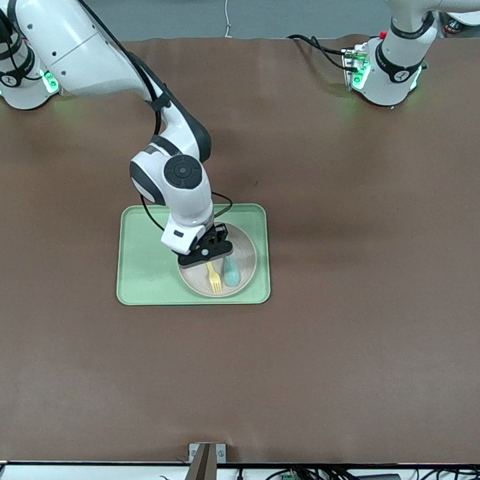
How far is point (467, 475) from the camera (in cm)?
95.1
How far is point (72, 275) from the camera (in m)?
1.127
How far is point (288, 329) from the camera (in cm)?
106.2
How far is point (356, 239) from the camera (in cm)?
114.0
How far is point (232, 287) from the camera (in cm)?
108.7
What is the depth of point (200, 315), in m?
1.079
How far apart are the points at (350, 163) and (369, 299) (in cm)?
38.4
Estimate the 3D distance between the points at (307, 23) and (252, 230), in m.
1.858
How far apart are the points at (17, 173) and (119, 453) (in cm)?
78.2
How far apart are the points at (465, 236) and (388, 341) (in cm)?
36.1
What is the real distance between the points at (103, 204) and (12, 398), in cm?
52.3
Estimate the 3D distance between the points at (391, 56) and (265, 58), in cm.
36.8
